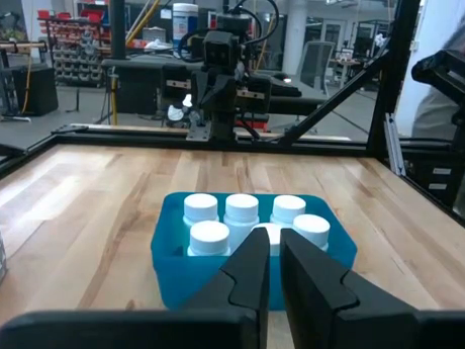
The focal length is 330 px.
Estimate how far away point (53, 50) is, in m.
4.007
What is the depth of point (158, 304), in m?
0.338
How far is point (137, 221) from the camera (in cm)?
48.4
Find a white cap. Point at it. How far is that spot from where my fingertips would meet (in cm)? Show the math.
Where the fingertips would meet: at (275, 242), depth ~ 11.0 cm
White cap: at (209, 232), depth ~ 29.9 cm
Forward = object depth - fingertip depth = 29.9 - 11.0 = 18.9 cm
Right of the fingertips ~ -4.3 cm
Down from the fingertips ~ 2.4 cm
Total distance = sqrt(forward**2 + right**2 + down**2) = sqrt(18.9**2 + (-4.3)**2 + 2.4**2) = 19.5 cm
